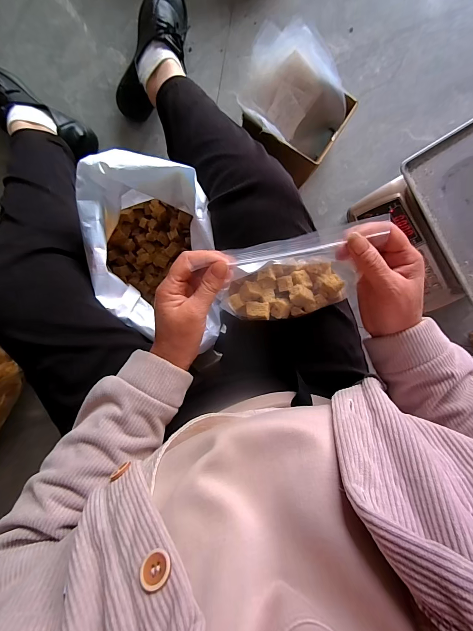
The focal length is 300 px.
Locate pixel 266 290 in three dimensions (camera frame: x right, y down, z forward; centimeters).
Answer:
(3.7, -3.1, 36.4)

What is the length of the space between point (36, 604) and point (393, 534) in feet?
0.663

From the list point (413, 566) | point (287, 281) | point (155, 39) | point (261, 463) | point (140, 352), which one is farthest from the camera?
point (155, 39)

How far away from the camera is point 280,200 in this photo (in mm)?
406

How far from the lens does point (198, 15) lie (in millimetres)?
657

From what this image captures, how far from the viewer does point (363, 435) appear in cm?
21.2

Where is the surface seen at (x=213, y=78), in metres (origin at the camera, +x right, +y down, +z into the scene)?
(-0.051, -0.530, 0.672)

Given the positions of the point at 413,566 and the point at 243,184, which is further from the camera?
the point at 243,184

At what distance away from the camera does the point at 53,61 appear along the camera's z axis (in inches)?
25.71

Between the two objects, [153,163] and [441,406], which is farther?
[153,163]

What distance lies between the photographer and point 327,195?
0.705 meters

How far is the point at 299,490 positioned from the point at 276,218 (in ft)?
1.065

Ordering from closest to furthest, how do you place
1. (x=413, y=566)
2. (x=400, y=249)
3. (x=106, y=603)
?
(x=413, y=566)
(x=106, y=603)
(x=400, y=249)

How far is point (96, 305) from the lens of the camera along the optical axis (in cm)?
44.4

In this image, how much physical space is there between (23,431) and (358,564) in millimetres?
868

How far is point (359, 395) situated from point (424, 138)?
2.419 ft

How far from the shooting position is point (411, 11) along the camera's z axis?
0.683 m

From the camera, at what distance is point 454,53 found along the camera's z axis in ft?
2.284

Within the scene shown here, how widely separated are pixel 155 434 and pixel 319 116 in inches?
26.35

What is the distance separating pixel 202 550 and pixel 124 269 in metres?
0.495

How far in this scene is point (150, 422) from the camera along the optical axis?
0.299m

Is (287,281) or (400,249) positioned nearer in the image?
(400,249)

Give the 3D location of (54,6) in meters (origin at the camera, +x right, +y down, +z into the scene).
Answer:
(-0.419, -0.711, 0.692)
